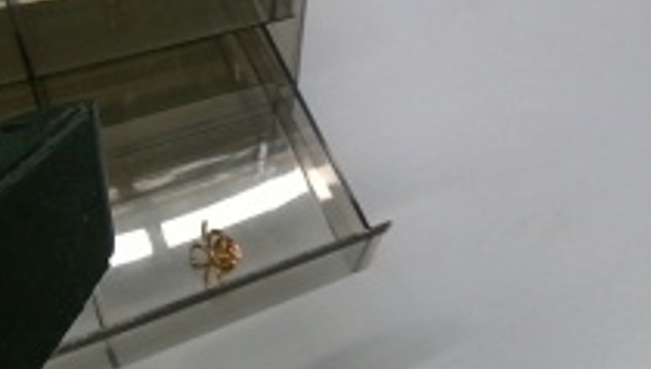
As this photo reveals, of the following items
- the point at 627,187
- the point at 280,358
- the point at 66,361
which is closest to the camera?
the point at 66,361

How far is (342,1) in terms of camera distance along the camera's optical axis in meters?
0.33

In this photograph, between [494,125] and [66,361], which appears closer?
[66,361]

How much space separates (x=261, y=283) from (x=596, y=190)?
16.3cm

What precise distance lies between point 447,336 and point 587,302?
5.7 centimetres

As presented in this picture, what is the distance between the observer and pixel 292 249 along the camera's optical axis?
0.810 ft

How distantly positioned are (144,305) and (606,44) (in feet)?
0.82

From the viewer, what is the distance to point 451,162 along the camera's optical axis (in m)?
0.28

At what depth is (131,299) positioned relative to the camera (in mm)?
233

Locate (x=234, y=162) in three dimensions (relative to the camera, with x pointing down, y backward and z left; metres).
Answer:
(-0.009, -0.264, 0.034)

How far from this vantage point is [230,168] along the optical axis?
0.865 ft

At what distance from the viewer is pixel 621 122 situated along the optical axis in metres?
0.30

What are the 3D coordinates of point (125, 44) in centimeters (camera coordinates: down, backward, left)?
(-4.0, -19.6, 5.7)

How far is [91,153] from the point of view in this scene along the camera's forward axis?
0.285ft

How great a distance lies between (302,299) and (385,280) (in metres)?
0.03

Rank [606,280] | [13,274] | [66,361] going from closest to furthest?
[13,274] < [66,361] < [606,280]

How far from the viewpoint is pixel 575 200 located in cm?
27.3

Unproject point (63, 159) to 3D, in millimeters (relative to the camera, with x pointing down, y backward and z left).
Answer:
(-3, -81, 30)

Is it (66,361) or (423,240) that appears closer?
(66,361)

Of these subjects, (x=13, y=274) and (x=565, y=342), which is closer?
(x=13, y=274)

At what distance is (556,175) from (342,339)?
117 millimetres

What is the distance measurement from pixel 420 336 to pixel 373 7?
0.17 meters

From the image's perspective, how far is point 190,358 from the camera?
0.739 feet
